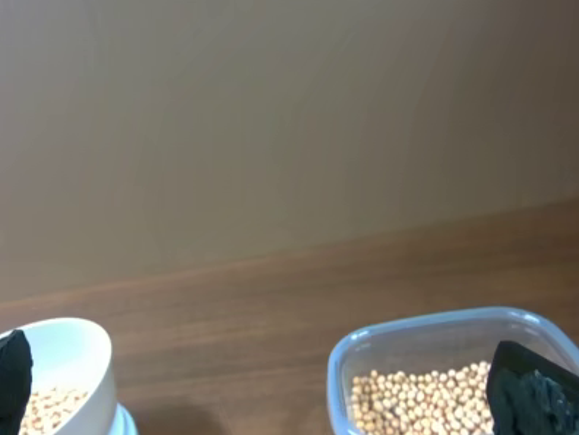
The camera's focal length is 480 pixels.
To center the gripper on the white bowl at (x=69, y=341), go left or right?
left

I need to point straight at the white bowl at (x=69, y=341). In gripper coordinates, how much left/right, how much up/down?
17.1 centimeters to the left, 22.4 centimeters down

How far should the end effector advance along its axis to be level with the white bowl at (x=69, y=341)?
around 24.9 centimeters

